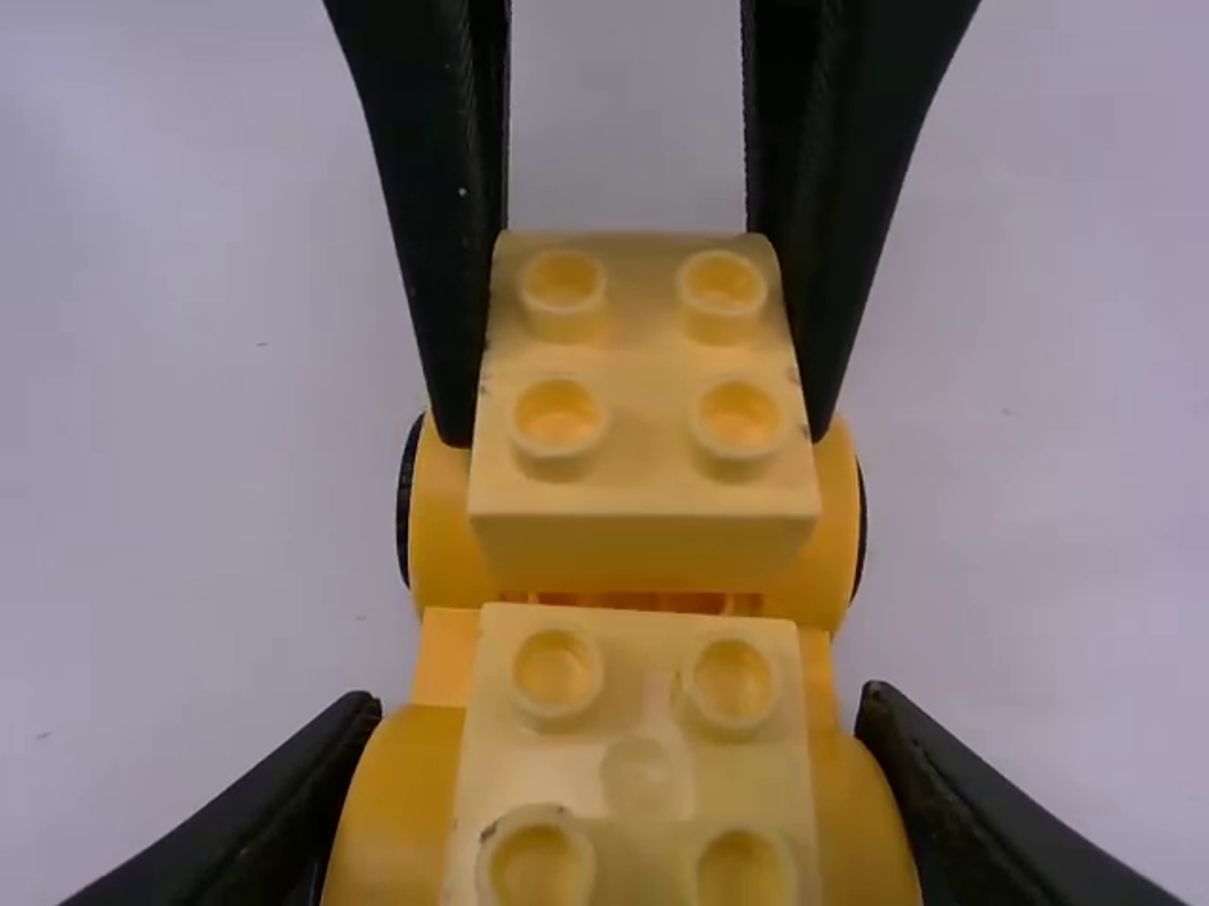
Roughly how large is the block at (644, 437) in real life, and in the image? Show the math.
Real span ≈ 3.8 cm
Edge pixels: (644, 234), (644, 589)
Span in pixels = 589 - 234 = 355 px
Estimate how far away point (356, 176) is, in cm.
16.5
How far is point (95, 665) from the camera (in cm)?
10.6
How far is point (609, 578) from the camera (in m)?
0.08
